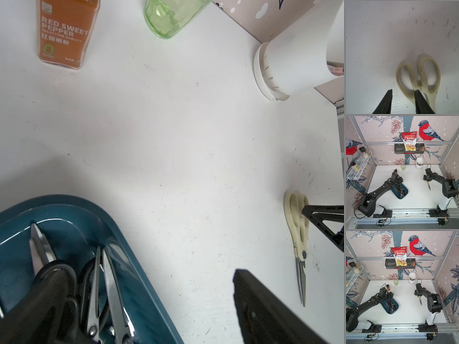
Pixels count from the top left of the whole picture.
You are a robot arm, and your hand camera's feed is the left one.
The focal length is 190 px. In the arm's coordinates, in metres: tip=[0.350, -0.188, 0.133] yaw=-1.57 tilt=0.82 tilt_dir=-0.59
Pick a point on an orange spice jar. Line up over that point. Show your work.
Orange spice jar: pixel (63, 32)
Going straight down, the gripper lands at: (98, 245)
Error right in the picture ~ -0.044 m
Error up in the picture ~ 0.168 m
Picture right, in the arm's axes = (cos(yaw), sin(yaw)) = (cos(-1.57), sin(-1.57)) = (0.001, -1.000)
Picture up, in the arm's axes = (-sin(yaw), cos(yaw)) = (1.000, 0.001)
Move = error right * picture right + error up * picture up = -0.044 * (0.001, -1.000) + 0.168 * (1.000, 0.001) = (0.168, 0.044) m
New position = tip + move = (0.350, -0.188) + (0.168, 0.044) = (0.518, -0.144) m
Distance to move = sqrt(0.168**2 + 0.044**2) = 0.174 m
Already lined up (within 0.02 m)? 0.174 >= 0.02, so no
